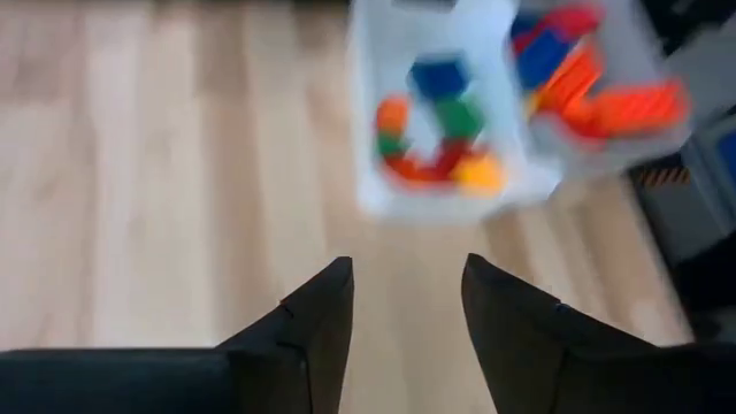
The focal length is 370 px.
TCP centering move for the blue block near (438, 75): Right 51mm, up 56mm.
the yellow rounded plastic block near (478, 176) distance from fingertips: 228mm.
forward end effector travel left to the blue block near (438, 75): 269mm.
